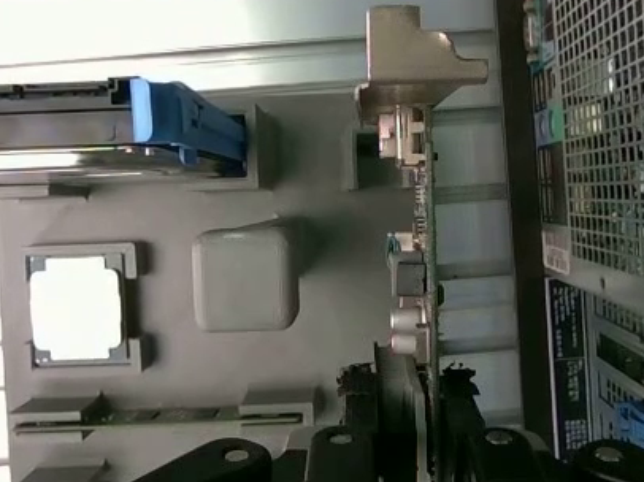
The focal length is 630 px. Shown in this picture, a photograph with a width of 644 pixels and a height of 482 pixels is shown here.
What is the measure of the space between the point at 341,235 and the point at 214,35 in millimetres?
122

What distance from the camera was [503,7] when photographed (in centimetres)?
29.2

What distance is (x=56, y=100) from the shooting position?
17.1 cm

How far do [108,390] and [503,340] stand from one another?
0.671 feet

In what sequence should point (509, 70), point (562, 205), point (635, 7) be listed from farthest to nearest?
point (509, 70) → point (562, 205) → point (635, 7)

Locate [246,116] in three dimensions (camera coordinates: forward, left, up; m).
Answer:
(0.279, 0.033, 0.055)

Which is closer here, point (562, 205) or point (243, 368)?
point (562, 205)

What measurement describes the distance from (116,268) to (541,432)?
22.6 cm

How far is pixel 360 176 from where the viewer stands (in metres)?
0.315

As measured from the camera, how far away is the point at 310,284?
0.322 metres

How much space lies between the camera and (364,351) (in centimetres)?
32.3

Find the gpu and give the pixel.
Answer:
[414,270]

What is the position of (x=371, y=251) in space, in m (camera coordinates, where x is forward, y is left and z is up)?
(0.319, -0.026, -0.005)

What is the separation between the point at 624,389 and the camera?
0.265 meters

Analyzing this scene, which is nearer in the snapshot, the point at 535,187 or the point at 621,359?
the point at 621,359

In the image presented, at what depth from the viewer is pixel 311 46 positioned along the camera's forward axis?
0.318 meters

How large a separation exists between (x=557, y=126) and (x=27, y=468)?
31.3 centimetres

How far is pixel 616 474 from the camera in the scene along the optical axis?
0.094 metres
